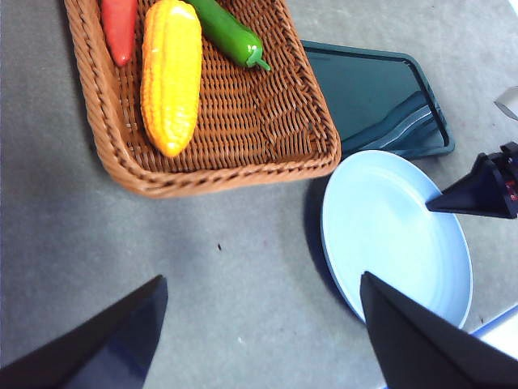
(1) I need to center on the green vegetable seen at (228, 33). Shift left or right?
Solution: Left.
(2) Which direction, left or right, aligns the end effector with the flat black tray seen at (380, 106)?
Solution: Right.
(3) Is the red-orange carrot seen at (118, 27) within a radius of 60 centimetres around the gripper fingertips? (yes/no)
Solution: Yes.
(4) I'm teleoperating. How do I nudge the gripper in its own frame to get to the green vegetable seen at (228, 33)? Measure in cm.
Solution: 3.5 centimetres left, then 9.1 centimetres up, then 26.9 centimetres forward.
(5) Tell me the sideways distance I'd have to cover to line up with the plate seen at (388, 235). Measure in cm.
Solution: 13.3 centimetres right.
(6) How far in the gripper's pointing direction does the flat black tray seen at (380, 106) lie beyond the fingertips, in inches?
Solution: ~15.2 inches.
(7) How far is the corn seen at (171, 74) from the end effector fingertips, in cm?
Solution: ~20.7 centimetres.
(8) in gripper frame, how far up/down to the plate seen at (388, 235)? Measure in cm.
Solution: 11.0 centimetres down.
